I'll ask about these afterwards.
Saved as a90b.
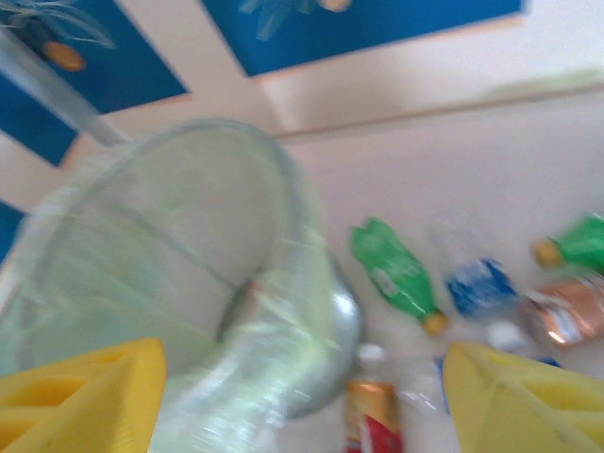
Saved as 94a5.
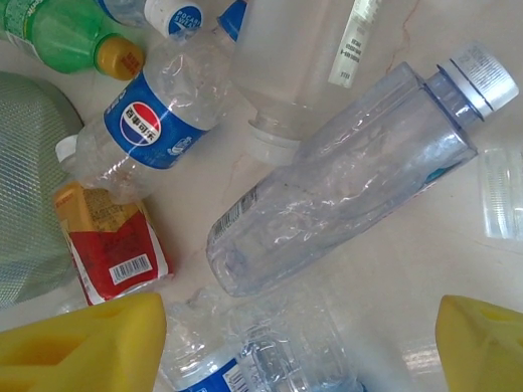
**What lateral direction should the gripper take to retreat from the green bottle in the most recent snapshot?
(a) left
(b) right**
(b)

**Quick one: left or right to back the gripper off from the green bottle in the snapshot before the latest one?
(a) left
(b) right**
(a)

